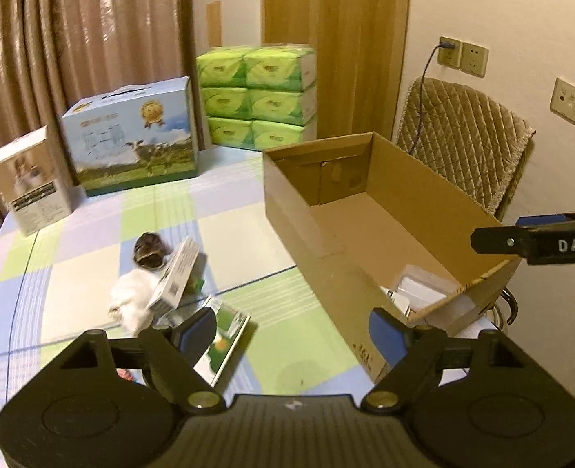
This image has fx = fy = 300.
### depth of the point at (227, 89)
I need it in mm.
632

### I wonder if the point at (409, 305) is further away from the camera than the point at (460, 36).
No

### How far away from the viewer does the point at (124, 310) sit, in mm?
330

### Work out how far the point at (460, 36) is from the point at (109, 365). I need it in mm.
977

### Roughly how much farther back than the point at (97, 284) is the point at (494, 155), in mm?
220

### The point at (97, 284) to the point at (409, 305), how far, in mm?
450

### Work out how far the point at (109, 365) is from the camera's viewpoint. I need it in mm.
68

